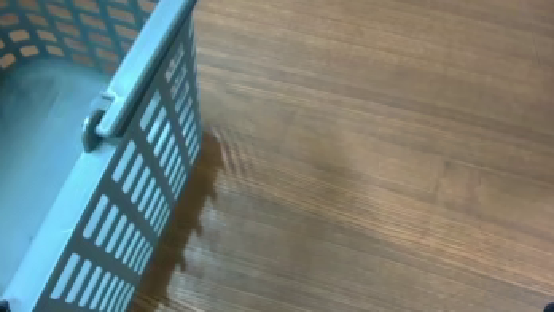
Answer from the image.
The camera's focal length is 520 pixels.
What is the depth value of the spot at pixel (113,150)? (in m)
Close to 0.244 metres.
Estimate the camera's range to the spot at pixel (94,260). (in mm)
316 millimetres or so.
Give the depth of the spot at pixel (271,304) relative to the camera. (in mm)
Its depth is about 479 millimetres.
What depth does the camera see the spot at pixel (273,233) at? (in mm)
It's about 506 millimetres away.
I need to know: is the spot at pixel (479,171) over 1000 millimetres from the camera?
No
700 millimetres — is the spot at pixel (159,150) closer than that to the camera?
Yes
